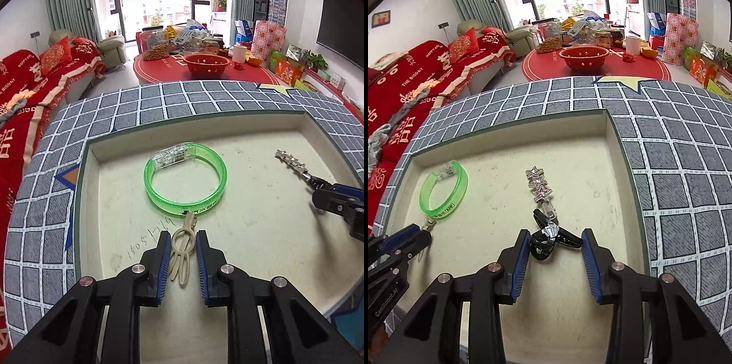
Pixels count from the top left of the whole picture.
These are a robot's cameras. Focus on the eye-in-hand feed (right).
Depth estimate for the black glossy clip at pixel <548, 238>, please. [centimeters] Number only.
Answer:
11.5
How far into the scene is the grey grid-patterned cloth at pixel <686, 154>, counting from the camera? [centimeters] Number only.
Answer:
14.6
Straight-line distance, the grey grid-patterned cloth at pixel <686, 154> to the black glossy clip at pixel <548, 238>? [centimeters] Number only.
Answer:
17.1
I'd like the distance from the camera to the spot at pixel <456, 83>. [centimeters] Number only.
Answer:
95.4
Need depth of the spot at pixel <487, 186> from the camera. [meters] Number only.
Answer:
0.174
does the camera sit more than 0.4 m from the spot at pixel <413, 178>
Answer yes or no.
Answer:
no
